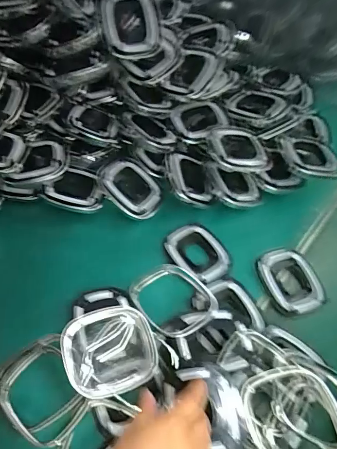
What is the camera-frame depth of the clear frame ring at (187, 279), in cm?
53.4
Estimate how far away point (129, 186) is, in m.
0.615
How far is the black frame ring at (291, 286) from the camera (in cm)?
56.1
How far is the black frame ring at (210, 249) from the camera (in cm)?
58.6
